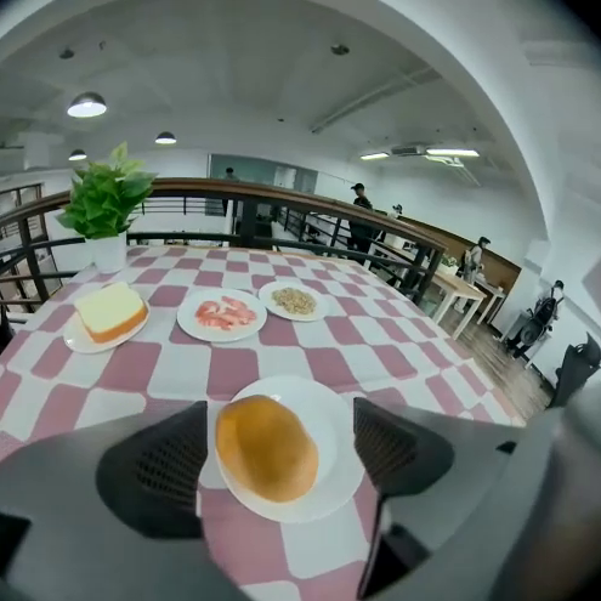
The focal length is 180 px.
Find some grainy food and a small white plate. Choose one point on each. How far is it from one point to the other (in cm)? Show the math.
Grainy food: at (294, 301), depth ≈ 37.8 cm
Small white plate: at (270, 288), depth ≈ 41.8 cm
Offset across the image ≈ 6.2 cm
Depth offset = 41.8 − 37.8 = 4.0 cm
Distance = √(offset across the image² + depth offset²) = √(6.2² + 4.0²) = 7.4 cm
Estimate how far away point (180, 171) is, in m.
4.209
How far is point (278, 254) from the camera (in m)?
0.669
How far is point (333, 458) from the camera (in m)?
0.155
